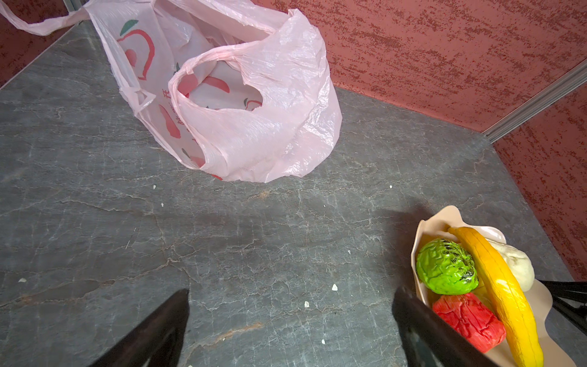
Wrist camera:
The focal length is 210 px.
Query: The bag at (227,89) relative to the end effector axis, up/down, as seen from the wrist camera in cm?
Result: up by 5.6 centimeters
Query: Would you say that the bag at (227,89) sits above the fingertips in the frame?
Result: yes
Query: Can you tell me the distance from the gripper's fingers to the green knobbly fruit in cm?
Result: ~27.8 centimeters
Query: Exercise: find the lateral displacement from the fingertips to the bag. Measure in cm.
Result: left by 12.8 centimeters
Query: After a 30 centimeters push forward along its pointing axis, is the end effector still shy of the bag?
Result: yes
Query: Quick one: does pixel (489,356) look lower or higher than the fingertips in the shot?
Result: lower
